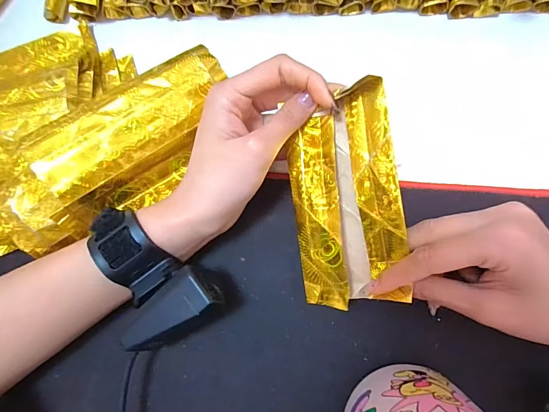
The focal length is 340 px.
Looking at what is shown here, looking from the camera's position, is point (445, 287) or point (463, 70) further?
point (463, 70)

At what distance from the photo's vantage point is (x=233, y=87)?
205 millimetres

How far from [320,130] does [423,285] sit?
0.119m

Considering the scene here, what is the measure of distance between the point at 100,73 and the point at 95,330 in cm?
21.4

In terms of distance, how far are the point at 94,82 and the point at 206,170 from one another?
6.27 inches

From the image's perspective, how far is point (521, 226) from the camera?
0.180 meters

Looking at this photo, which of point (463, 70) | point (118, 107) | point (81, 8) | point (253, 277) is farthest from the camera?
point (463, 70)

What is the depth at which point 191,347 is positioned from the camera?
254 millimetres

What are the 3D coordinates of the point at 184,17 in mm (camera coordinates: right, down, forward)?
(-79, -166, 299)

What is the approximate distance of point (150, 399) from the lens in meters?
0.252

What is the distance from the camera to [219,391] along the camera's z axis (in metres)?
0.251

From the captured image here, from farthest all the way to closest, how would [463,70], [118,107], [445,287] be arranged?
1. [463,70]
2. [118,107]
3. [445,287]

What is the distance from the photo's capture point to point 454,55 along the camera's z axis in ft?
1.367

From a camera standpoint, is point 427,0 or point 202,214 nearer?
point 202,214

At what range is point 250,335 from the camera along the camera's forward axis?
25.3 centimetres

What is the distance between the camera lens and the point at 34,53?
30.7 centimetres

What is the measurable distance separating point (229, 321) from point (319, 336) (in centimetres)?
6.7

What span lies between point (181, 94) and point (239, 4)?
10.5 centimetres

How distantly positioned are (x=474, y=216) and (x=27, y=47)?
1.274 feet

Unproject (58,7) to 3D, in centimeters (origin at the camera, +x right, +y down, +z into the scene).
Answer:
(-19.4, -17.8, 30.7)

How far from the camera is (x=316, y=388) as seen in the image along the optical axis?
0.243 metres

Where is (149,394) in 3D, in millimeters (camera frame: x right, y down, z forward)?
(-92, 140, 252)

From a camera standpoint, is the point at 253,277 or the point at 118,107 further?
the point at 253,277
